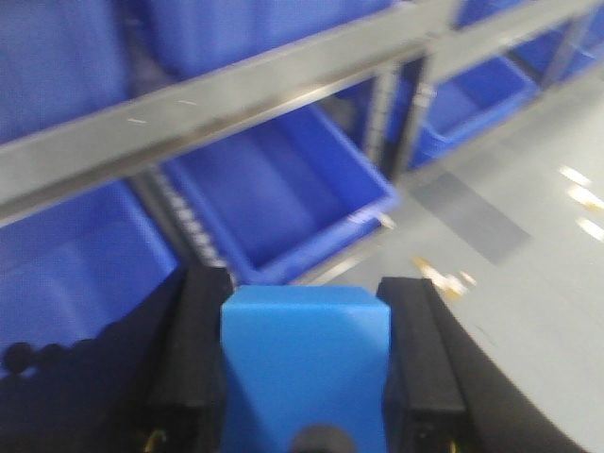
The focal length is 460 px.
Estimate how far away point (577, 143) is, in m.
1.780
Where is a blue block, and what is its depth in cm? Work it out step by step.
Pixel: (307, 348)
Opposite edges: (226, 369), (387, 369)
Size in the image = 387 - 226 = 161 px
True size ≈ 3.2 cm
Distance = focal length × true size / size in the image = 460 × 3.2 / 161 = 9.1 cm
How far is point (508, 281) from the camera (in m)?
1.371
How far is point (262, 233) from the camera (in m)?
0.944
